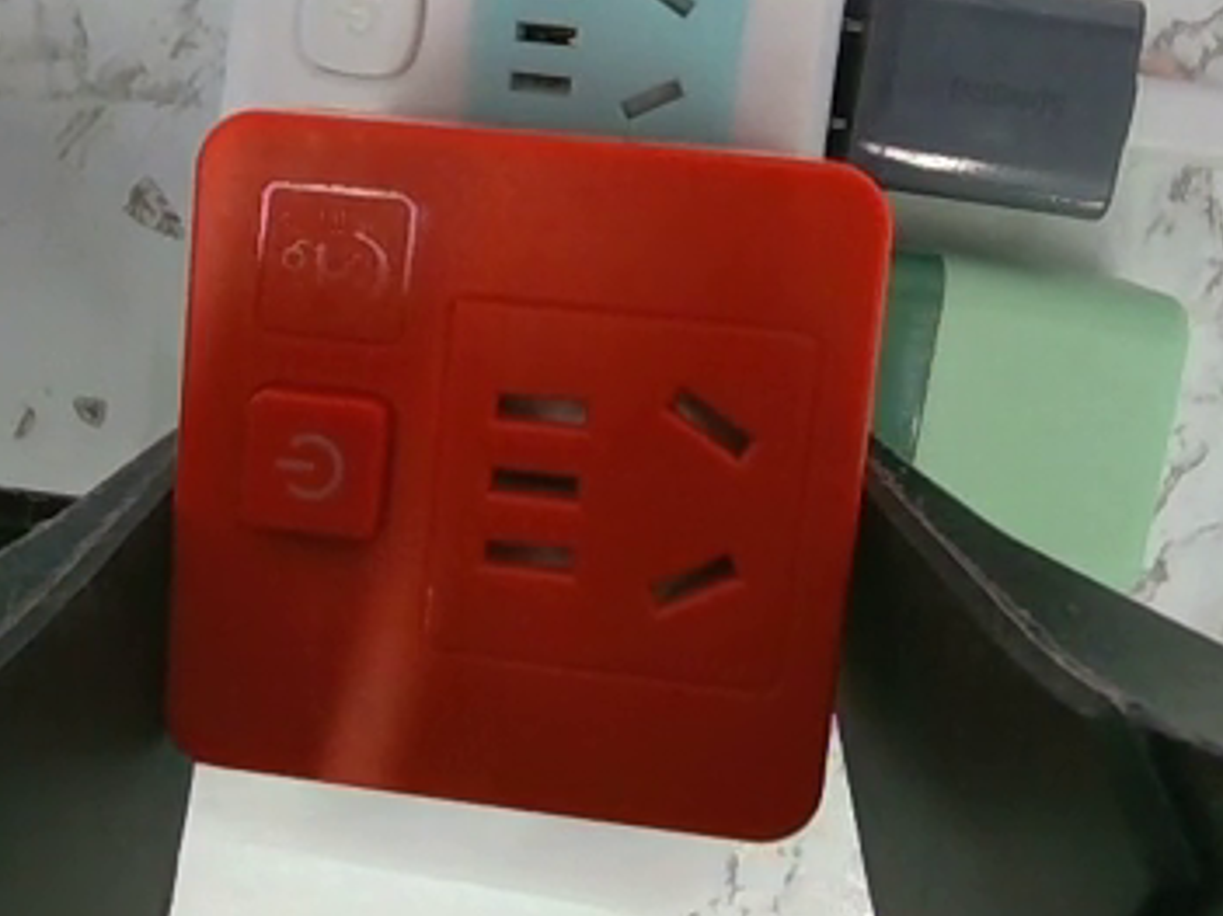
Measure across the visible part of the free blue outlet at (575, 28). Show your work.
True span ≈ 3.3 cm
Endpoints: (474, 20), (741, 43)
Apparent span = √((741 - 474)² + (43 - 20)²) = 268 px
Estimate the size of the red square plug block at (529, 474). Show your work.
True span ≈ 5.7 cm
Endpoints: (183, 440), (859, 507)
Apparent span = √((859 - 183)² + (507 - 440)²) = 679 px
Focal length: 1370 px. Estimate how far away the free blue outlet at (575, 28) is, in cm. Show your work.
Depth = focal length × true span / apparent span = 1370 × 3.3 / 268 = 16.9 cm
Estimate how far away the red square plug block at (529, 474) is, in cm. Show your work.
Depth = focal length × true span / apparent span = 1370 × 5.7 / 679 = 11.5 cm
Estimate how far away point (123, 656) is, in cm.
10.9
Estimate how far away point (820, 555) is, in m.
0.11
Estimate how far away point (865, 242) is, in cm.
11.0
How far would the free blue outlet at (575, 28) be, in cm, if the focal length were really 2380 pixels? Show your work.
Depth = focal length × true span / apparent span = 2380 × 3.3 / 268 = 29.3 cm
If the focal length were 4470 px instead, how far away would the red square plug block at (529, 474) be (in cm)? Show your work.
Depth = focal length × true span / apparent span = 4470 × 5.7 / 679 = 37.5 cm
